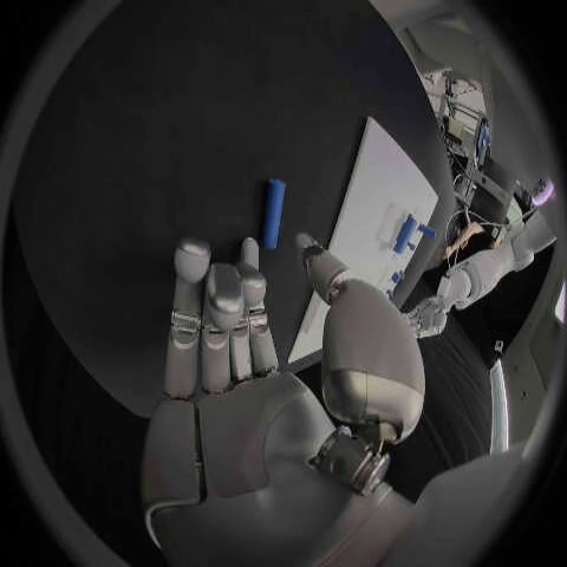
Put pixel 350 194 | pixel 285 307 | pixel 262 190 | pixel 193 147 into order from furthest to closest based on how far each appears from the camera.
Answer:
pixel 285 307
pixel 350 194
pixel 262 190
pixel 193 147

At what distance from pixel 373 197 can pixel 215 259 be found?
212 mm

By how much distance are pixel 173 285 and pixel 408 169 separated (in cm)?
34.7

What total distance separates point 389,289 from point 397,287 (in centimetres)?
14.2

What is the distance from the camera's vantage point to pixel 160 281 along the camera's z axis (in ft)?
0.421

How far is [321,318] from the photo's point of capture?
0.294 meters

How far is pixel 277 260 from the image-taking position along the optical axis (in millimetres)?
182

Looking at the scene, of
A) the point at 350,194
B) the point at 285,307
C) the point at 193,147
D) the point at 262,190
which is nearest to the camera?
the point at 193,147

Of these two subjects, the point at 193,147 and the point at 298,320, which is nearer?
the point at 193,147

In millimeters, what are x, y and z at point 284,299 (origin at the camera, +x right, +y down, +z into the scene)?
(6, 19, 226)

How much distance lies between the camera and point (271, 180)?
0.405 ft

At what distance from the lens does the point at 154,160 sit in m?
0.080

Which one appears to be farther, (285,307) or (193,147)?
(285,307)

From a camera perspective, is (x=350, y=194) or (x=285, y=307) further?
(x=285, y=307)

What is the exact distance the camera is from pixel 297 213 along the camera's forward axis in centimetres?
16.0

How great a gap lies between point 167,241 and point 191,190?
4.2 centimetres

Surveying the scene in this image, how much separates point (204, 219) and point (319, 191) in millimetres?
118

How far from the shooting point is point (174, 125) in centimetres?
7.5

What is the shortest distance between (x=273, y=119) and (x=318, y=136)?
0.047 metres

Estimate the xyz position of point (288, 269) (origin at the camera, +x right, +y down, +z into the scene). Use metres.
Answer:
(0.012, -0.013, 0.200)

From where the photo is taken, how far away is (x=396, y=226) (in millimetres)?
242

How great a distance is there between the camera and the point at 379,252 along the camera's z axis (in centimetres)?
26.3

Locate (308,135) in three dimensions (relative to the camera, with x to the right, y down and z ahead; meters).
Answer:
(0.027, -0.107, 0.120)
